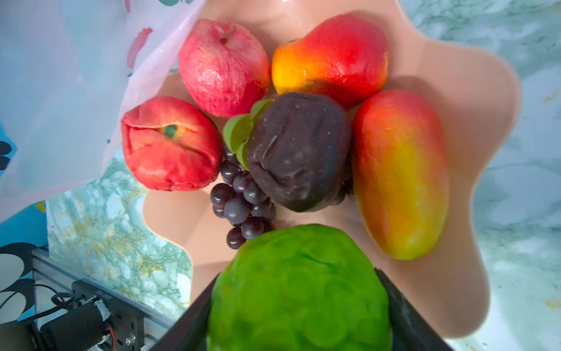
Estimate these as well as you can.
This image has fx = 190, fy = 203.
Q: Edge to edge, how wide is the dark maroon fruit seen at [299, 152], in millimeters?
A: 48 millimeters
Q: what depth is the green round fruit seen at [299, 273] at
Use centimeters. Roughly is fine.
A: 7 centimeters
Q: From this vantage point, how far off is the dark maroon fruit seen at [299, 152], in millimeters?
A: 86 millimeters
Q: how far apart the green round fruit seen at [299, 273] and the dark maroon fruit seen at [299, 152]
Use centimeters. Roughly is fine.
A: 4 centimeters
